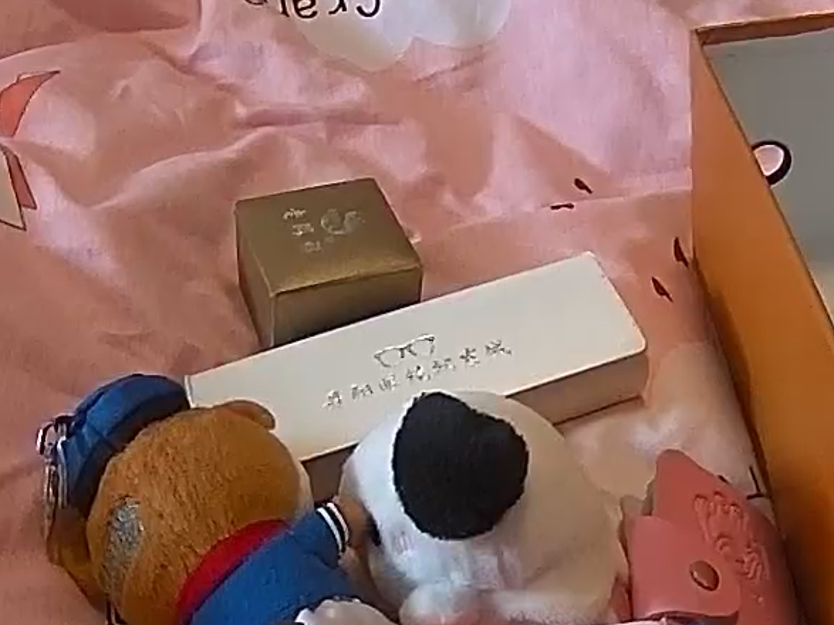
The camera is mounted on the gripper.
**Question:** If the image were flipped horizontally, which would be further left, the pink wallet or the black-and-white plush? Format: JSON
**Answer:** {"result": "the pink wallet"}

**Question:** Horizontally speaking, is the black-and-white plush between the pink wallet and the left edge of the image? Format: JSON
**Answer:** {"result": "yes"}

